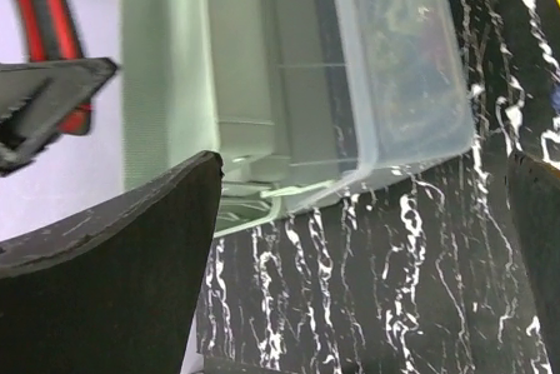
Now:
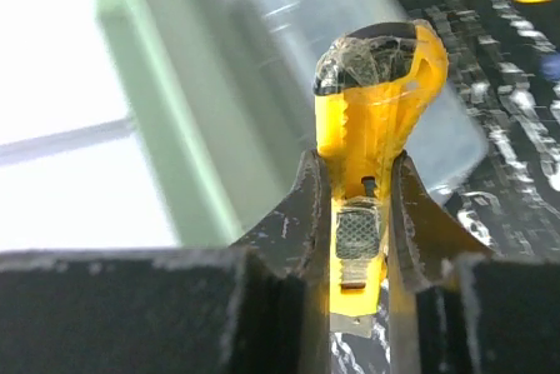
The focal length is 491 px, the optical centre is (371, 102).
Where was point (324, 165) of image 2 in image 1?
moved
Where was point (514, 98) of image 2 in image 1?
[508, 111]
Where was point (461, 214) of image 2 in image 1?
[403, 199]
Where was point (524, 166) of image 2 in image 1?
[484, 177]
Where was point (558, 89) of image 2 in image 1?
[555, 119]
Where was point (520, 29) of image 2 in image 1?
[544, 52]
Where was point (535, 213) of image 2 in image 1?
[478, 223]
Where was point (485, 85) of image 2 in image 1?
[480, 89]
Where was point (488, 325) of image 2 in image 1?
on the gripper
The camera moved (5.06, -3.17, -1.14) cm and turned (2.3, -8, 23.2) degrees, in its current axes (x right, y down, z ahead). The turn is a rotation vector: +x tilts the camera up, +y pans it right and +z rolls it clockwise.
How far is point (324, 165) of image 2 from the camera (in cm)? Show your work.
In image 1: it moved, so can't triangulate
Depth ≈ 12.9 cm
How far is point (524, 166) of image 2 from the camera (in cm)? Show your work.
In image 1: (484, 177)
Lens distortion: small
Without the rotation = (484, 177) rotated by (-2.3, 8, -23.2) degrees = (584, 133)
Parallax in x = 584 - 524 = 60 px
Pixels from centre = 584 - 371 = 213 px
Depth = (focal length · move right - pixels from centre · move ahead) / parallax = (491 · 5.06 - 213 · (-1.14)) / 60 = (2484.46 - (-242.82)) / 60 = 2727.28 / 60 = 45.5 cm
